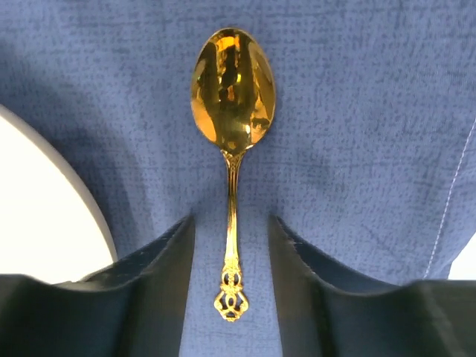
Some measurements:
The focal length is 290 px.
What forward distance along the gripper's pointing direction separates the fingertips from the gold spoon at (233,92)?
Approx. 0.8 inches.
